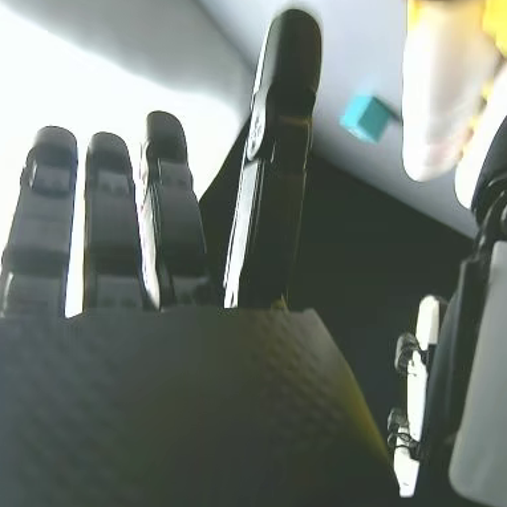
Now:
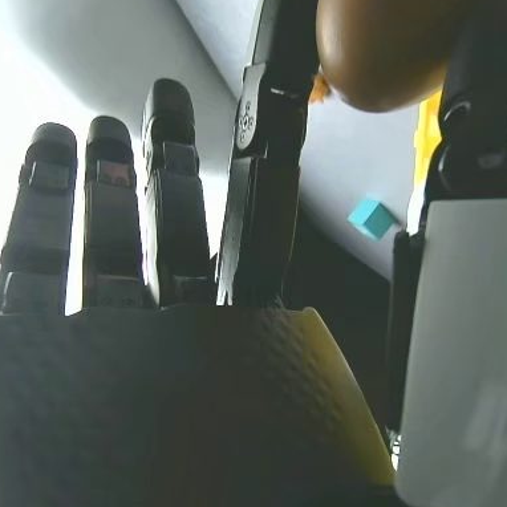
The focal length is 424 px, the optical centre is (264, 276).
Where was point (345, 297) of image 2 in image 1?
[355, 223]
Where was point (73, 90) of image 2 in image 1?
out of view
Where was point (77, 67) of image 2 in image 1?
out of view
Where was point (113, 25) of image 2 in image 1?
out of view
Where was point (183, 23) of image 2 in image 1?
out of view
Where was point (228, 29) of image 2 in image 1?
out of view
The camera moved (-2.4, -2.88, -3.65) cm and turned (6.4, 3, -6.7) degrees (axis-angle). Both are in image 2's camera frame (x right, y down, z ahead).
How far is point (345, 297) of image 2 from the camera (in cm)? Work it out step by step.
Same point in image 1: (355, 223)
Lens distortion: small
Without the rotation = (355, 223) rotated by (-6.4, -3, 6.7) degrees = (334, 280)
Parallax in y = 280 - 297 = -17 px
Pixels from centre = 280 - 276 = 4 px
Depth = (focal length * move down - pixels from centre * move ahead) / parallax = (424 * (-2.88) - 4 * (-3.65)) / (-17) = (-1221.12 - (-14.6)) / (-17) = -1206.52 / (-17) = 71.0 cm
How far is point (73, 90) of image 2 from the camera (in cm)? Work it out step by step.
Same point in image 1: out of view, so can't triangulate
Depth ~ 30.7 cm
